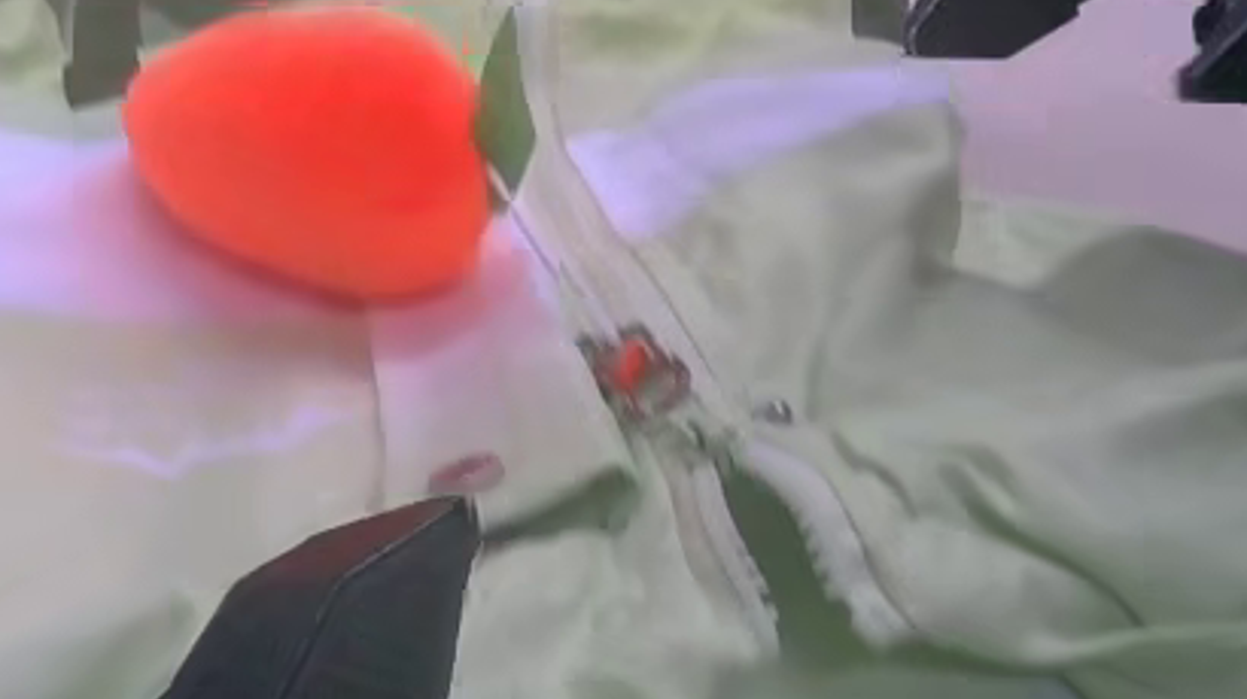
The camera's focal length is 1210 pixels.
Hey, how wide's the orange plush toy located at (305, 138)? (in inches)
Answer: about 3 in
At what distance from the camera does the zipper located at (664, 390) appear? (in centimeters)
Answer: about 23 cm
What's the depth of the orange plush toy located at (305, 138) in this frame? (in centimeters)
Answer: about 24 cm
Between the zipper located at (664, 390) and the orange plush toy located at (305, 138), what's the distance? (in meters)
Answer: about 0.09 m
